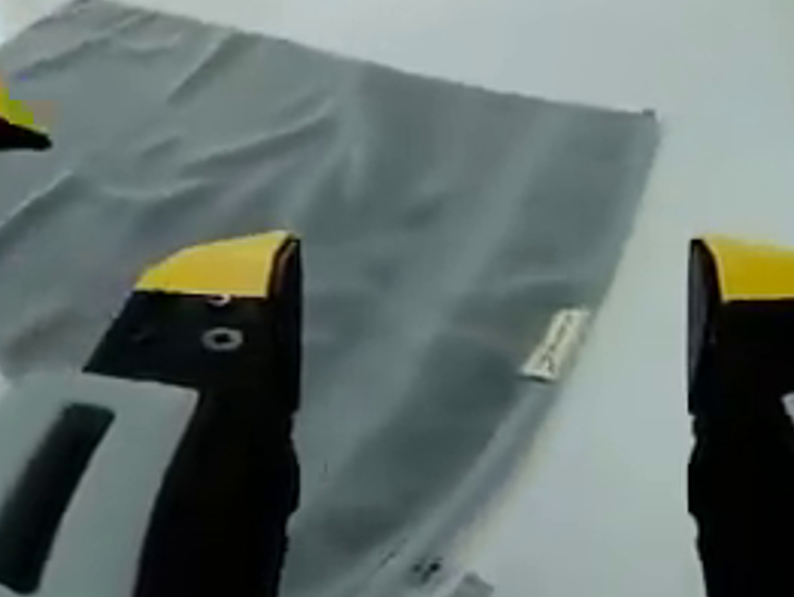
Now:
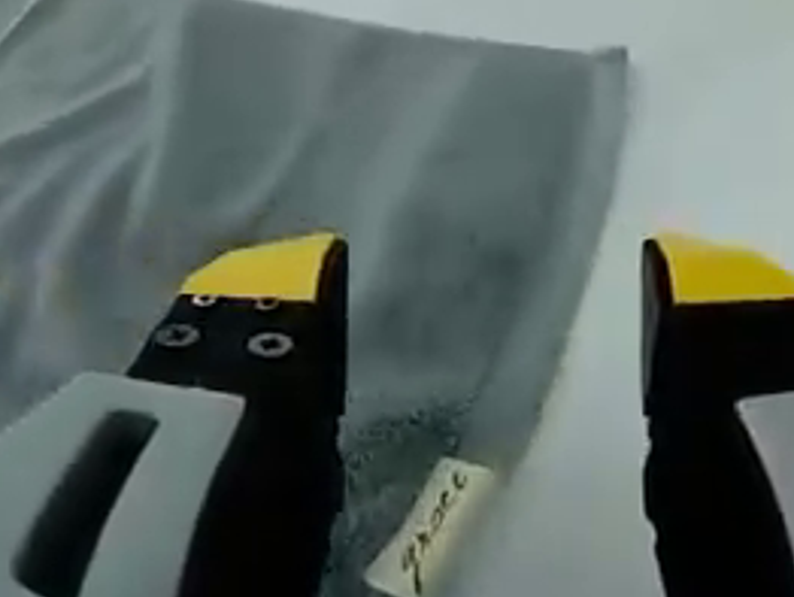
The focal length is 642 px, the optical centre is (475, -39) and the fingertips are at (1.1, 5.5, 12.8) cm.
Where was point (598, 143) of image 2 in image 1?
[633, 176]
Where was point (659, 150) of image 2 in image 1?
[670, 180]
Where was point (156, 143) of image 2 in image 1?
[355, 161]
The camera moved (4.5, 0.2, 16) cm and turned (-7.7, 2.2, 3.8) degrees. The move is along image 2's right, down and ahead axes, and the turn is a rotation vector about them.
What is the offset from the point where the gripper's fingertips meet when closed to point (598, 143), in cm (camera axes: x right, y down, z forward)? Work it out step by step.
In image 1: (633, 176)
Lens distortion: too large to triangulate
Estimated depth ≈ 19.3 cm
Right of the camera ≈ 3.9 cm
Down from the camera ≈ 5.7 cm
Offset = (right, down, depth) - fingertips = (3.9, 5.7, 19.3) - (1.1, 5.5, 12.8) = (2.8, 0.2, 6.5) cm
Between the fingers? no
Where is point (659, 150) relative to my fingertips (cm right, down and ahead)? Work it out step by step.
In image 1: (670, 180)
Lens distortion: too large to triangulate
Estimated depth ≈ 18.5 cm
Right of the camera ≈ 5.6 cm
Down from the camera ≈ 5.8 cm
Offset = (right, down, depth) - fingertips = (5.6, 5.8, 18.5) - (1.1, 5.5, 12.8) = (4.5, 0.3, 5.7) cm
Between the fingers? no
